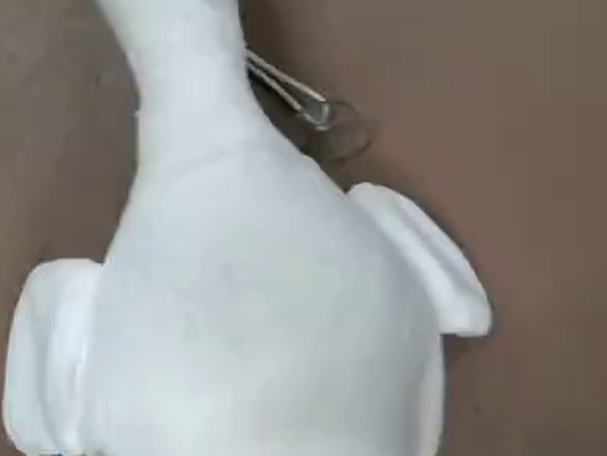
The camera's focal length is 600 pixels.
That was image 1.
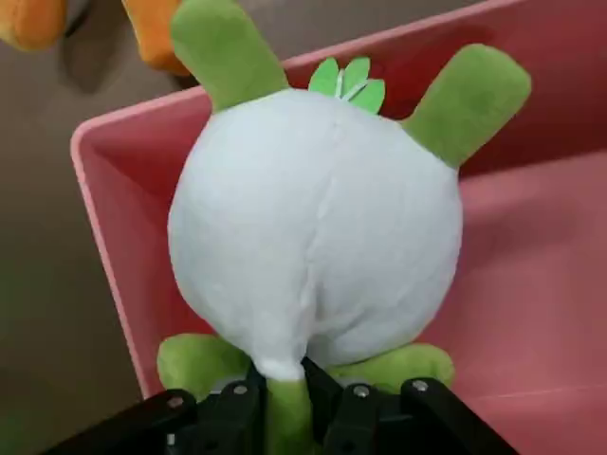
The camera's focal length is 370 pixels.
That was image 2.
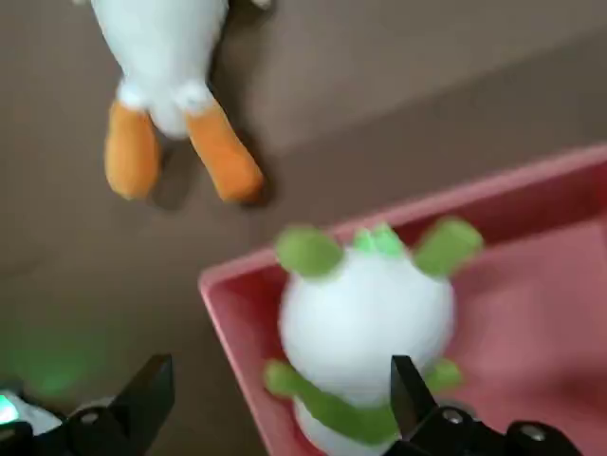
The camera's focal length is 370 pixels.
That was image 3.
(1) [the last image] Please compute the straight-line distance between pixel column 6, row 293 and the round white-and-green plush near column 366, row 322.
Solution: roughly 45.3 centimeters
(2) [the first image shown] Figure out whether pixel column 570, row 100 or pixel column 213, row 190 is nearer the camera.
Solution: pixel column 213, row 190
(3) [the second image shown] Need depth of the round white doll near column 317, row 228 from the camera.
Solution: roughly 12.9 centimeters
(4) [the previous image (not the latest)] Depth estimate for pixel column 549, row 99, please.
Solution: roughly 21.0 centimeters
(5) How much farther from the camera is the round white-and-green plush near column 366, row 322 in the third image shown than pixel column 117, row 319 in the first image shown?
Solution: 5.1 centimeters
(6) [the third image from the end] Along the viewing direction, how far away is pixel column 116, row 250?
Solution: roughly 16.2 centimeters
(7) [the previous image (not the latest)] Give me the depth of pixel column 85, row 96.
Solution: roughly 27.6 centimeters
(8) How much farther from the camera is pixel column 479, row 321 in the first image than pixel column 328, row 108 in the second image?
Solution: 6.3 centimeters
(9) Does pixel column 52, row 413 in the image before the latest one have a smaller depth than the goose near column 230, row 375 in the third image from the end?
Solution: no
